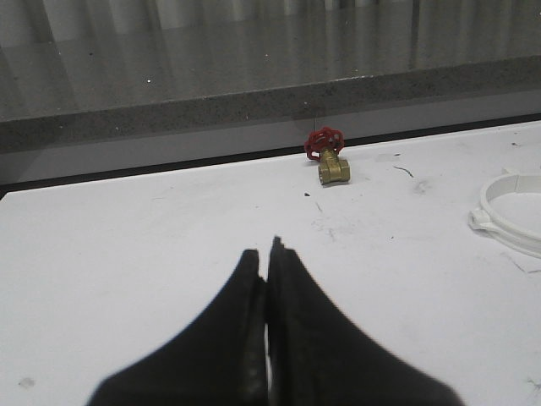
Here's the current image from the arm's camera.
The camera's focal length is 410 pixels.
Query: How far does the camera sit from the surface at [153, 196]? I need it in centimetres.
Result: ~51.3 centimeters.
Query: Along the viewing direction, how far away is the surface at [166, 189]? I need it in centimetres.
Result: ~52.5 centimeters.
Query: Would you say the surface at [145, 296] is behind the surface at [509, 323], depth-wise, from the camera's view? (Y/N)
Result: Y.
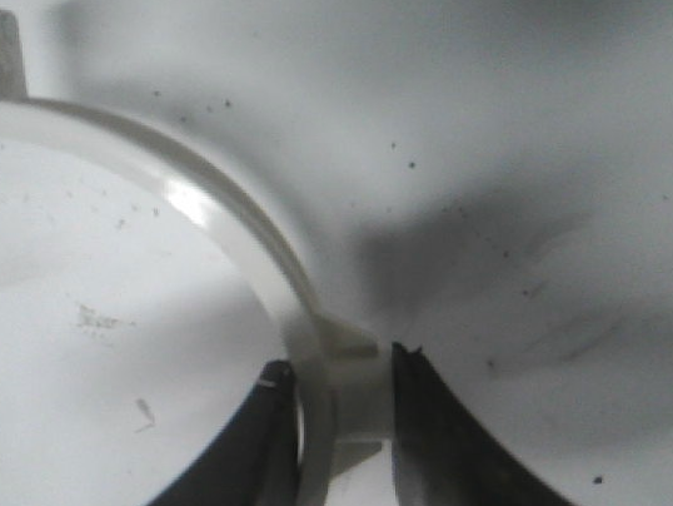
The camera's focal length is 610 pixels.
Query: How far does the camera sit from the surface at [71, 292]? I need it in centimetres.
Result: ~14.4 centimeters.
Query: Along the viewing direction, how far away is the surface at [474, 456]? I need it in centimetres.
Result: ~8.0 centimeters.
